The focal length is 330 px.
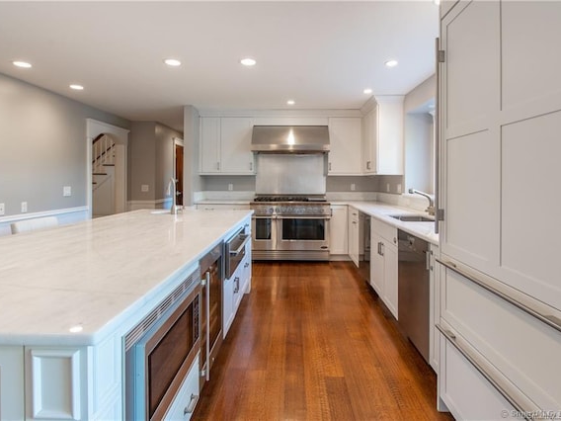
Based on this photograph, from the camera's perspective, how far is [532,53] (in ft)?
3.25

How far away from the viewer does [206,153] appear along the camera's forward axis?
5.23 m

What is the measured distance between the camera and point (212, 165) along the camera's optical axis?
17.2 feet

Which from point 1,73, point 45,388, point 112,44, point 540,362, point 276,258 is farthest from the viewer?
point 276,258

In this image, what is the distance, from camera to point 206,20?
2.36 meters

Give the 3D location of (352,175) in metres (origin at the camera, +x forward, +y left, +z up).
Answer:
(5.24, -1.15, 0.56)

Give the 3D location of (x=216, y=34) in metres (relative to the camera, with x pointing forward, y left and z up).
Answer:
(2.57, 0.49, 1.36)

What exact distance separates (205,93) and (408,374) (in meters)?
3.78

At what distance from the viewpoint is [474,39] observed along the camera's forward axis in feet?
4.29

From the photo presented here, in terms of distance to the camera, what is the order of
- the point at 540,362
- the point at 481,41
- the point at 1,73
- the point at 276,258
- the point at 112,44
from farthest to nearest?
the point at 276,258 > the point at 1,73 > the point at 112,44 > the point at 481,41 > the point at 540,362

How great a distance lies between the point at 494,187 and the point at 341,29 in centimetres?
180

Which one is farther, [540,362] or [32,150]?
[32,150]

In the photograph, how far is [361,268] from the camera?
155 inches

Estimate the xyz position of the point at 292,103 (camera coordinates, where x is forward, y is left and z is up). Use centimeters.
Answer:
(471, -18, 153)

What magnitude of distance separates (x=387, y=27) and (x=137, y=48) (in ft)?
6.79

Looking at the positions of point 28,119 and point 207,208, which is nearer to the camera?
point 28,119

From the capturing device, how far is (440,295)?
1.67 m

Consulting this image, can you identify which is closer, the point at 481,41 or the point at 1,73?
the point at 481,41

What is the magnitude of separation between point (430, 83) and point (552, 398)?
11.0 ft

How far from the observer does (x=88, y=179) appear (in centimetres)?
506

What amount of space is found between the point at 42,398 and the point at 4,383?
0.09 m

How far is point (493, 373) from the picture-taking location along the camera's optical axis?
1.21 metres

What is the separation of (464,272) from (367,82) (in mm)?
2925
